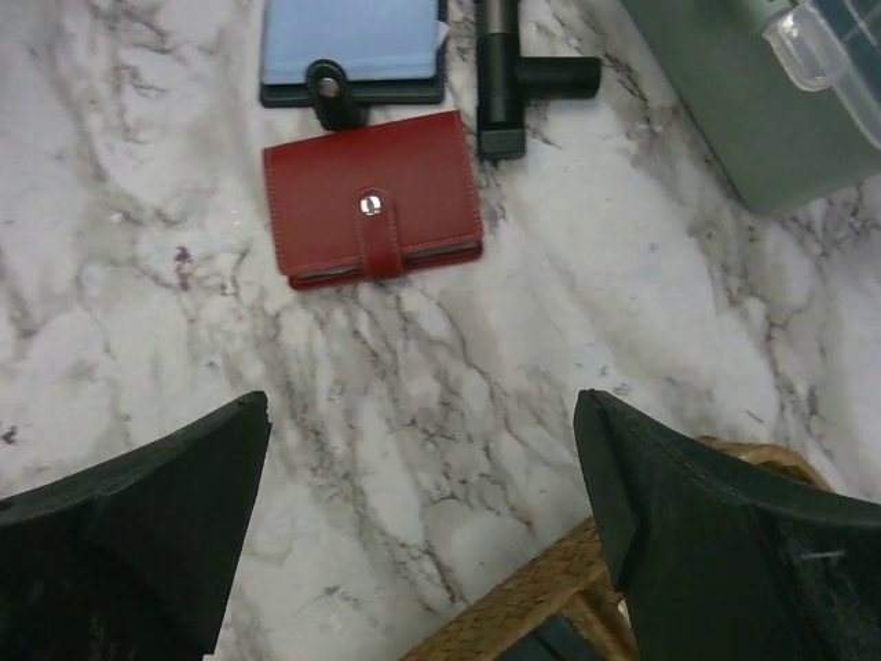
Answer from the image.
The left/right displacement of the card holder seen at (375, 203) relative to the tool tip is 1.1 inches to the left.
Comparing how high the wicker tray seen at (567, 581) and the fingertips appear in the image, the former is lower.
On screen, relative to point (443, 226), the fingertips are lower.
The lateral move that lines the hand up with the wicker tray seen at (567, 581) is 2.1 inches to the right.
